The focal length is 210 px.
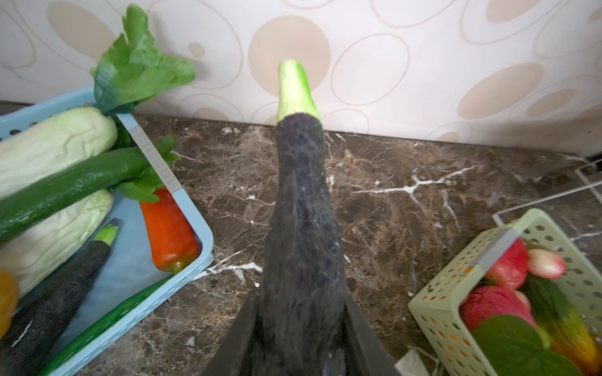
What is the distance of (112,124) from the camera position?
210 millimetres

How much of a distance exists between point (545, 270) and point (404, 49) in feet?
1.022

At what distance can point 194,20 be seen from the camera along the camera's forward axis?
223mm

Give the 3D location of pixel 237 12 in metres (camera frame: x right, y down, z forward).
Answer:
(-0.063, -0.172, 0.219)

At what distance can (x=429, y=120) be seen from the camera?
0.379 m

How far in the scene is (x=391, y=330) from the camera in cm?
26.4

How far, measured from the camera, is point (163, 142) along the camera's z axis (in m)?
0.231

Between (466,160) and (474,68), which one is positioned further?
(466,160)

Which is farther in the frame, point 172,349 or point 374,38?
point 374,38

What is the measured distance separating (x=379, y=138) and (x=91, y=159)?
15.32 inches

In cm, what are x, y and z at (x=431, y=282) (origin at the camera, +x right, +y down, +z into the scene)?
(18.2, 12.0, 28.6)

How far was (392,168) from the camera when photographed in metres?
0.360

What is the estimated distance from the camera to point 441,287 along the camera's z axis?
0.256 meters

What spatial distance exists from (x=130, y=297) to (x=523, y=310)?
43.8 cm

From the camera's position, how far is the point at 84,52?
0.243m

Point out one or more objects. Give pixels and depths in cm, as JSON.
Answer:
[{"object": "blue basket", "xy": [204, 234], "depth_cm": 18.5}]

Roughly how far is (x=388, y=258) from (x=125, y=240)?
0.334 meters

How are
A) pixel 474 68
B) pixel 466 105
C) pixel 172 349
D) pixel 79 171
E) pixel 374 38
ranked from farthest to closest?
pixel 466 105, pixel 474 68, pixel 374 38, pixel 172 349, pixel 79 171
